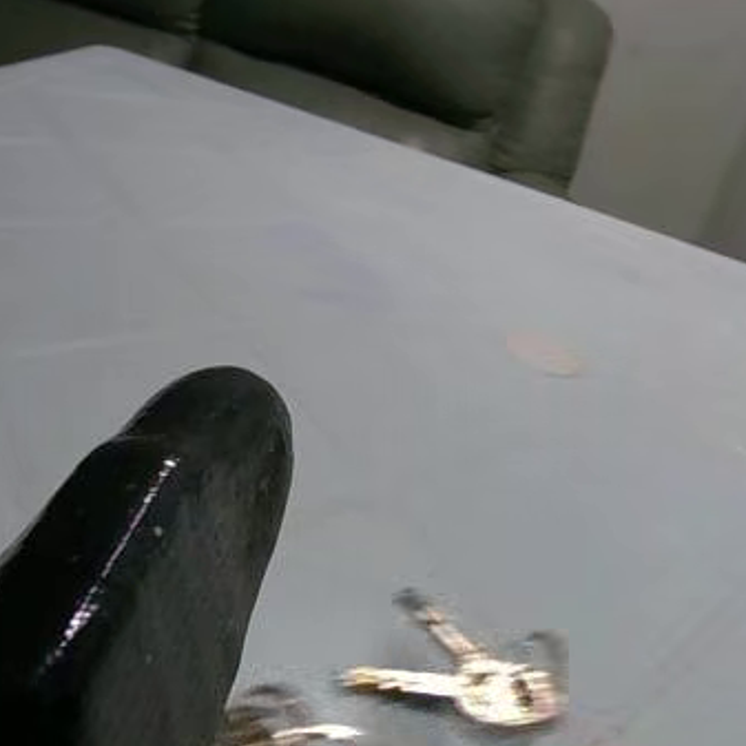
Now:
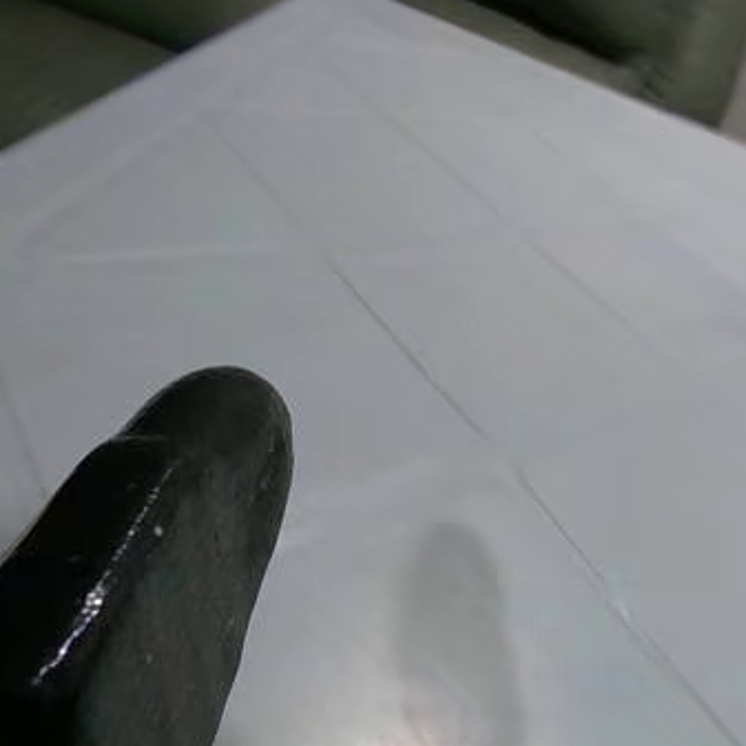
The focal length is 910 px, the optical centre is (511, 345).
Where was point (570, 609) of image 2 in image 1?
[6, 446]
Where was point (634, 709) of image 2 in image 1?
[17, 500]
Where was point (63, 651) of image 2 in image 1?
on the gripper
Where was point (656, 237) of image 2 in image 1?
[335, 238]
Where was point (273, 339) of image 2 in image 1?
out of view
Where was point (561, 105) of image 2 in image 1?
[317, 146]
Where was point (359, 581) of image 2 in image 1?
out of view
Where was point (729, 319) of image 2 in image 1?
[364, 293]
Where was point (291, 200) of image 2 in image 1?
out of view
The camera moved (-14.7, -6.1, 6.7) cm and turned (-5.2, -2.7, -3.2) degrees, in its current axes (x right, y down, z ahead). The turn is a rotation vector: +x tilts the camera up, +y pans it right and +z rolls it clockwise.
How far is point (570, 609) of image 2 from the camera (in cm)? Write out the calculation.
Match in image 1: (6, 446)
Lens distortion: small
Without the rotation = (6, 446) rotated by (5.2, 2.7, 3.2) degrees = (60, 335)
Disparity in x = 60 − 570 = -510 px
Pixels from centre = 60 − 511 = -451 px
Depth = (focal length × move right − pixels from centre × move ahead) ÷ disparity = (910 × (-14.7) − (-451) × 6.7) ÷ (-510) = (-13377 − (-3021.7)) ÷ (-510) = -10355.3 ÷ (-510) = 20.3 cm
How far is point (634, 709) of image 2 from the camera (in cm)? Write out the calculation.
Match in image 1: (17, 500)
Lens distortion: small
Without the rotation = (17, 500) rotated by (5.2, 2.7, 3.2) degrees = (70, 388)
Disparity in x = 70 − 634 = -564 px
Pixels from centre = 70 − 511 = -441 px
Depth = (focal length × move right − pixels from centre × move ahead) ÷ disparity = (910 × (-14.7) − (-441) × 6.7) ÷ (-564) = (-13377 − (-2954.7)) ÷ (-564) = -10422.3 ÷ (-564) = 18.5 cm
